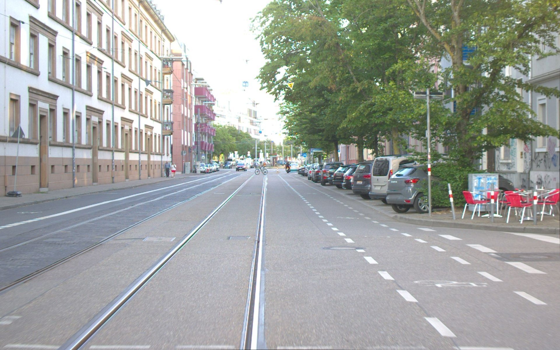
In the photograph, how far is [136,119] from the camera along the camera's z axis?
7663 cm

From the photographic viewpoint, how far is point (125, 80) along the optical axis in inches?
2838

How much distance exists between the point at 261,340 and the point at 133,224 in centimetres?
1565

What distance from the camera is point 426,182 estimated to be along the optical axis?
29.7 meters

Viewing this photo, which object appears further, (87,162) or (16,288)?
(87,162)

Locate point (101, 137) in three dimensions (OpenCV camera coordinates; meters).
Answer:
(-10.86, -2.08, 61.30)

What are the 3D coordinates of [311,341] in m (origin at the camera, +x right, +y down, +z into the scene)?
(0.29, 1.43, 8.49)

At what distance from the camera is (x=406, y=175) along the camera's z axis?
3028 centimetres

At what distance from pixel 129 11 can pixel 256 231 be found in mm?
54345

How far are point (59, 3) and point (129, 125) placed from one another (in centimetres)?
2311

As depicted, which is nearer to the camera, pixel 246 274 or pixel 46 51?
pixel 246 274

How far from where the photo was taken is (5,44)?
119 ft

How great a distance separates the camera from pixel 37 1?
4522cm

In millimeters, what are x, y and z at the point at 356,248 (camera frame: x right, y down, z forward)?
(1350, 1325, 17207)

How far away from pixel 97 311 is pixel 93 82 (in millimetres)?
49810

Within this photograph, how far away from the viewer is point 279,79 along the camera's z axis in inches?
2411

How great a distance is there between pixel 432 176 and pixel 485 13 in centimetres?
545

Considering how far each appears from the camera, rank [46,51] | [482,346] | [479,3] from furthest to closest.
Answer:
[46,51], [479,3], [482,346]

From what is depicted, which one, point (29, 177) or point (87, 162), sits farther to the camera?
point (87, 162)

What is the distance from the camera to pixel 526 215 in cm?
2581

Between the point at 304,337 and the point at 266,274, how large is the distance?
4.57 metres

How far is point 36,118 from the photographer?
44918 millimetres

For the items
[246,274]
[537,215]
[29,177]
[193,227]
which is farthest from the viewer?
[29,177]
